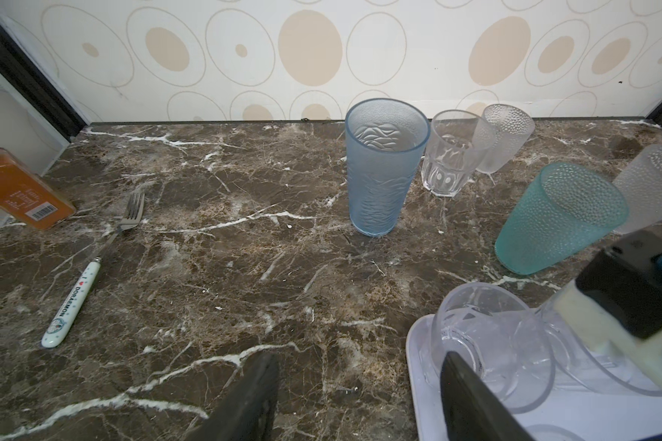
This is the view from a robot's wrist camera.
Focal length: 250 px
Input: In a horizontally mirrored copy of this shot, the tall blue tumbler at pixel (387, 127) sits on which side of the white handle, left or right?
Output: left
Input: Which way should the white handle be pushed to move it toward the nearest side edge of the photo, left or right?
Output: left
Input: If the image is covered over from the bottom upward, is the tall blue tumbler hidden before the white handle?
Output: no
